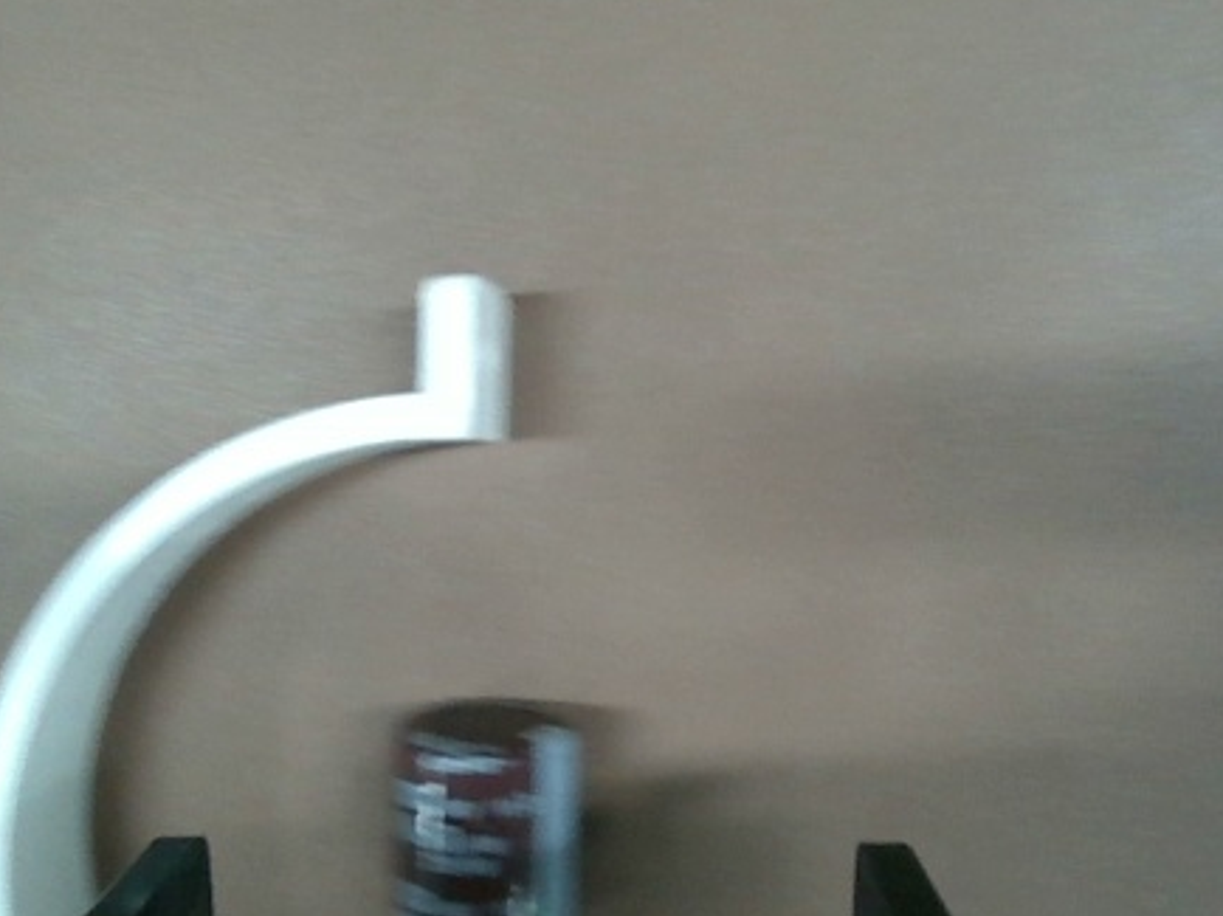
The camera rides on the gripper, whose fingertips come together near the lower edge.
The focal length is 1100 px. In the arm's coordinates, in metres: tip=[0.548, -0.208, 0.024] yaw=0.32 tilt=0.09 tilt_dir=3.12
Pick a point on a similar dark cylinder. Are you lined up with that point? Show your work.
Similar dark cylinder: pixel (488, 866)
Going straight down, the gripper lands at: (538, 884)
Gap right in the picture ≈ -0.008 m
Gap up in the picture ≈ 0.004 m
Picture right, in the arm's axes = (cos(yaw), sin(yaw)) = (cos(0.32), sin(0.32)) = (0.949, 0.315)
Picture up, in the arm's axes = (-sin(yaw), cos(yaw)) = (-0.315, 0.949)
Move = gap right × picture right + gap up × picture up = -0.008 × (0.949, 0.315) + 0.004 × (-0.315, 0.949) = (-0.009, 0.001) m
New position = tip + move = (0.548, -0.208) + (-0.009, 0.001) = (0.539, -0.207) m
Length of the move = √((-0.009)² + 0.001²) = 0.009 m
Lined up (within 0.02 m)? 0.009 < 0.02, so yes
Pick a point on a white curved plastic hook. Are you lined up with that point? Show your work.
White curved plastic hook: pixel (167, 545)
Going straight down, the gripper lands at: (538, 884)
Gap right in the picture ≈ -0.061 m
Gap up in the picture ≈ 0.054 m
Picture right, in the arm's axes = (cos(yaw), sin(yaw)) = (cos(0.32), sin(0.32)) = (0.949, 0.315)
Picture up, in the arm's axes = (-sin(yaw), cos(yaw)) = (-0.315, 0.949)
Move = gap right × picture right + gap up × picture up = -0.061 × (0.949, 0.315) + 0.054 × (-0.315, 0.949) = (-0.075, 0.032) m
New position = tip + move = (0.548, -0.208) + (-0.075, 0.032) = (0.473, -0.176) m
Length of the move = √((-0.075)² + 0.032²) = 0.082 m
Lined up (within 0.02 m)? 0.082 ≥ 0.02, so no
